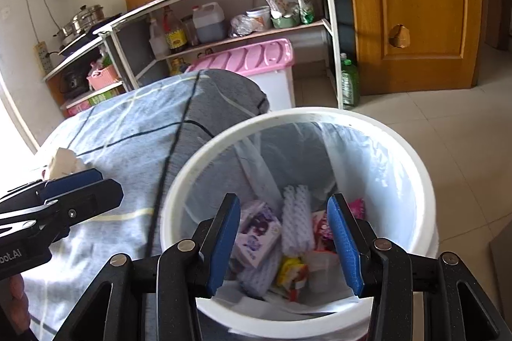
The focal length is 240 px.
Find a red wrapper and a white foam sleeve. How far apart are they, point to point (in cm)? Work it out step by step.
Red wrapper: at (322, 229), depth ≈ 27.0 cm
White foam sleeve: at (297, 221), depth ≈ 27.6 cm
Difference across the image ≈ 3.1 cm
Depth difference = 27.6 - 27.0 = 0.6 cm
Straight-line distance = √(difference across the image² + depth difference²) = √(3.1² + 0.6²) = 3.2 cm
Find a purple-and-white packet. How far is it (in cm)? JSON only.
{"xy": [255, 237], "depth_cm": 25.0}
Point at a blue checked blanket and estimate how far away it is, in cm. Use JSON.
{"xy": [130, 129], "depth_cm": 33.3}
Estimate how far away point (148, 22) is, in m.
1.132
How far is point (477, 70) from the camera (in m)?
1.019
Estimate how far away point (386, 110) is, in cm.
107.7
